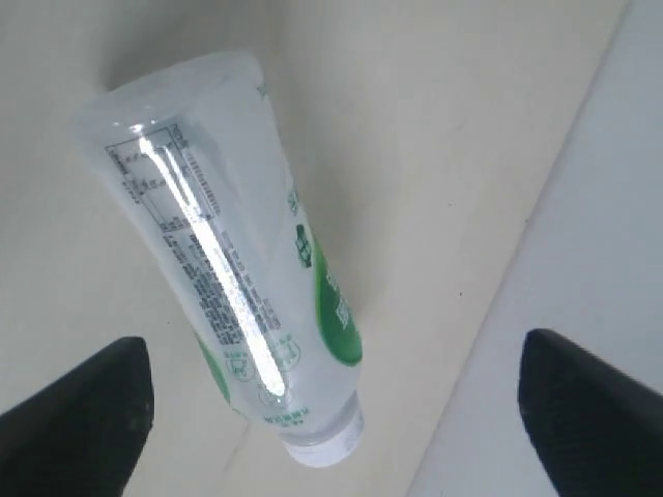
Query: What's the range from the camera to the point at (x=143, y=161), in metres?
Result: 0.148
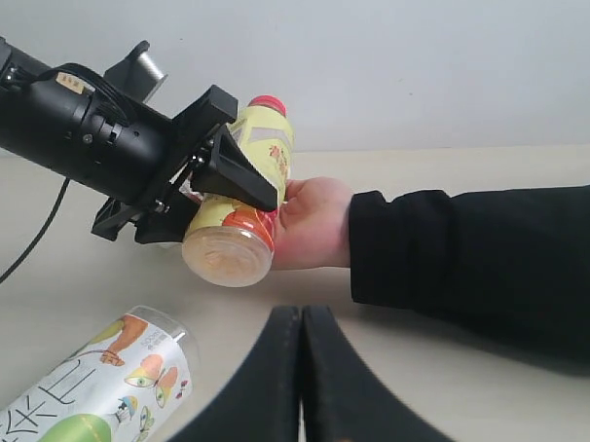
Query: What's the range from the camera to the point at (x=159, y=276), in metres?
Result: 0.469
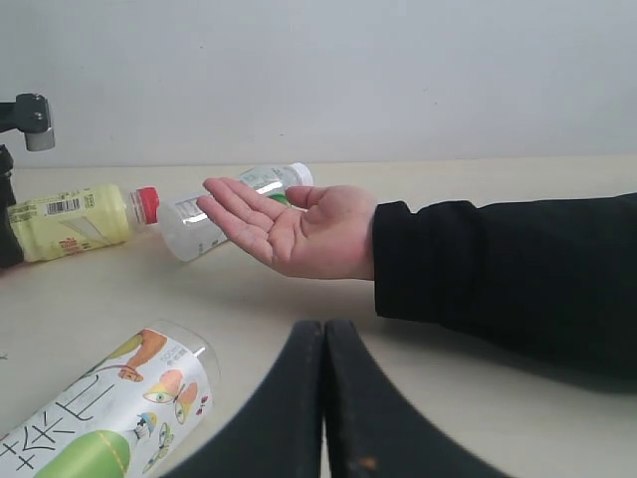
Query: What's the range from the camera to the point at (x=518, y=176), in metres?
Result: 0.630
